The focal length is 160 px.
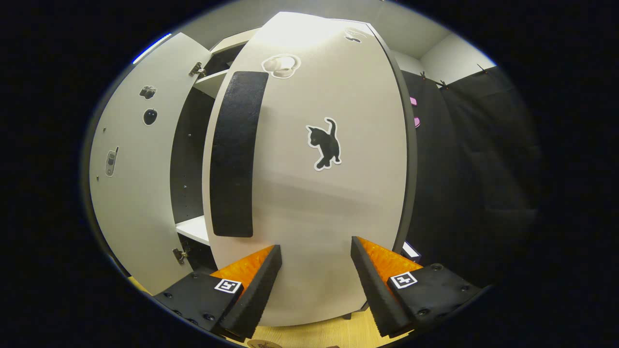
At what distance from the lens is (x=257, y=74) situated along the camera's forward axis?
110 millimetres

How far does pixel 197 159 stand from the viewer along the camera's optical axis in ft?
1.270

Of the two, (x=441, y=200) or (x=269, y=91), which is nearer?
(x=269, y=91)

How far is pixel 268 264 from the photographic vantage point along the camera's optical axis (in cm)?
10.5

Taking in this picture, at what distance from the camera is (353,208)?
159 mm

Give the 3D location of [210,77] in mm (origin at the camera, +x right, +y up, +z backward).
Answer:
(-277, 315, -269)

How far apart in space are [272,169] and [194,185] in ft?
1.331

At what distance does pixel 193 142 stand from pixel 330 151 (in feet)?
1.429

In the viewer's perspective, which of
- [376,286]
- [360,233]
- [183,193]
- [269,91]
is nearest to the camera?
[376,286]

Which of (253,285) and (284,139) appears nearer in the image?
(253,285)

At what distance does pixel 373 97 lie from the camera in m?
0.158

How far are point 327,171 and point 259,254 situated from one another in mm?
112

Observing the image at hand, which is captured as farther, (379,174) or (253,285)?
(379,174)

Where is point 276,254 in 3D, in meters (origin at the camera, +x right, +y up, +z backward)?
(-0.033, -0.085, -0.132)

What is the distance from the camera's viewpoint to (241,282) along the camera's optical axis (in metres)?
0.069

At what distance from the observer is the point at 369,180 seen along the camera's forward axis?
0.161 meters

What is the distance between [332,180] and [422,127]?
3.065 feet

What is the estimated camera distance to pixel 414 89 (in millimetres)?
725

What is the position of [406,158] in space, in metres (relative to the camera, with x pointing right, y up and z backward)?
(0.124, 0.029, -0.170)

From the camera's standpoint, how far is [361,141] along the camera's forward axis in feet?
0.514

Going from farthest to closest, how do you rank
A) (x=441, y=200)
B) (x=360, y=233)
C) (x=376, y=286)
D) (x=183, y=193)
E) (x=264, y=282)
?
(x=441, y=200) > (x=183, y=193) > (x=360, y=233) > (x=264, y=282) > (x=376, y=286)

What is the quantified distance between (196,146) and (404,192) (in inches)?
21.00

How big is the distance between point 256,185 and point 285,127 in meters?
0.068
